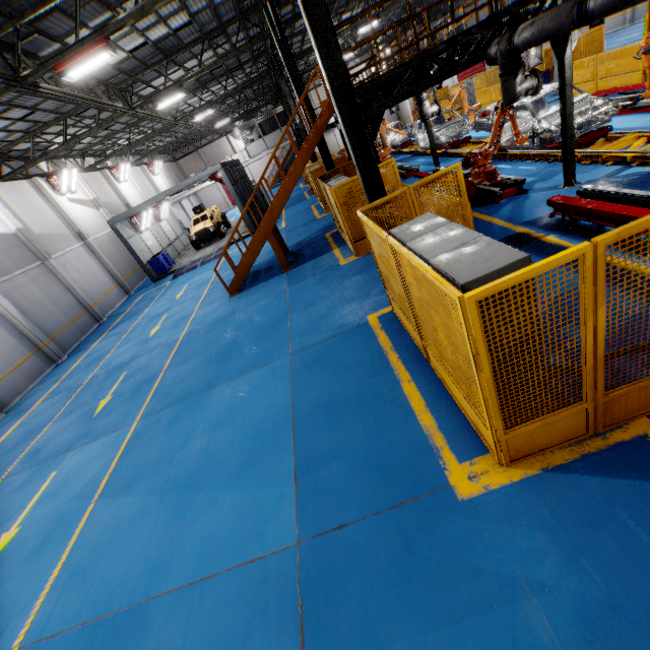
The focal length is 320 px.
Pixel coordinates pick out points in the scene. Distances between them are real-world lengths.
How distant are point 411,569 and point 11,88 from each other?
1451 centimetres

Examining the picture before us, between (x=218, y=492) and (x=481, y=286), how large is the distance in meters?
4.67

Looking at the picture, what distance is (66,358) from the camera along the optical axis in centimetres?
1540

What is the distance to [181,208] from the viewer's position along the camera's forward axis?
37969mm

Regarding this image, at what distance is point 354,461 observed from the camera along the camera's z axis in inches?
172

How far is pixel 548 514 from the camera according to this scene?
3057 mm

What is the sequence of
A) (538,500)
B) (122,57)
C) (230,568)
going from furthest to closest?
1. (122,57)
2. (230,568)
3. (538,500)

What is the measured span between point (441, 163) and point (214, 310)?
42.8 feet

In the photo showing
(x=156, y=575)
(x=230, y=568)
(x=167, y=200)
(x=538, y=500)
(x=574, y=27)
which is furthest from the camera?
(x=167, y=200)

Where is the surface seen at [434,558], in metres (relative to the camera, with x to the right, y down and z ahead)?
(1.06, 2.26, 3.15)

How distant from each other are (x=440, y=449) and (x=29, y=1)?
13.9 metres

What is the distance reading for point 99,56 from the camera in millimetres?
8828

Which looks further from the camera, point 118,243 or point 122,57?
point 118,243

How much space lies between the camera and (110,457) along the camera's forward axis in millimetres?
6930

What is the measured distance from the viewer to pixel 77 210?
821 inches

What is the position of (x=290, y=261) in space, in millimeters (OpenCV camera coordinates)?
(-1370, -2556, 13086)

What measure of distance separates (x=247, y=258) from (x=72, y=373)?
8.54 meters

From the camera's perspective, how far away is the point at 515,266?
2.71 meters

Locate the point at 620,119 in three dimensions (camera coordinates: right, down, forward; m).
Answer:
(9.77, -6.81, 10.77)

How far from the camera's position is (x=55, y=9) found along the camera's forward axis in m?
8.82

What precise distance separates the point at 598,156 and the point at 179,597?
13005 millimetres

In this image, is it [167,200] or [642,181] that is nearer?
[642,181]

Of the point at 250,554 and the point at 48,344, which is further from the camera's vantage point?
the point at 48,344
